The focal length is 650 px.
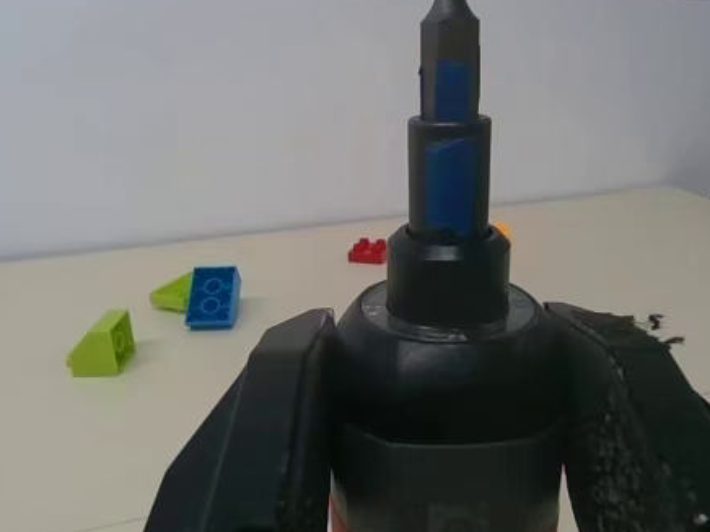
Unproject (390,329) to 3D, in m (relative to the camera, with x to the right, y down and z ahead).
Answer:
(0.005, 0.008, 0.084)

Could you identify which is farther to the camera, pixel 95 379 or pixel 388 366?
pixel 95 379

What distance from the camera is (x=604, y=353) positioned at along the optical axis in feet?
0.248

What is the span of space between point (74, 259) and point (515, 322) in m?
0.589

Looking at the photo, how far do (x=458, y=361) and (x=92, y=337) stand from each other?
1.175ft

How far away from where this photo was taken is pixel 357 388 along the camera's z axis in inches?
3.29

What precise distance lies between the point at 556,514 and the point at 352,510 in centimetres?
2.9

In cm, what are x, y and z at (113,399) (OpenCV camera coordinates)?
(-13.8, 7.7, 37.4)

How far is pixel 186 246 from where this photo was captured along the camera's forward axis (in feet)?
2.047

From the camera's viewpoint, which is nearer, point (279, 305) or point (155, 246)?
point (279, 305)

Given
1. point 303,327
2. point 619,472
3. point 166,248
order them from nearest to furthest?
point 619,472 < point 303,327 < point 166,248

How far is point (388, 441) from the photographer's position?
3.19 inches

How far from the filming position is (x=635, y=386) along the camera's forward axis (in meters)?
0.068

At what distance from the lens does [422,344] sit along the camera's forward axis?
81mm

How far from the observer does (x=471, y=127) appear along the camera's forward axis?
7.9 centimetres

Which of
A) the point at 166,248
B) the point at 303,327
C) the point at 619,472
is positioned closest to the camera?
the point at 619,472

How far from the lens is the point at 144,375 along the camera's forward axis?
398 mm

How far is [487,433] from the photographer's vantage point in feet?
0.257

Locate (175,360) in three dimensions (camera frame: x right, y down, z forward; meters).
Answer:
(-0.114, 0.060, 0.414)

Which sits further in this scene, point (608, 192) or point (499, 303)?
point (608, 192)

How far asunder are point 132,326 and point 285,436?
1.390 ft
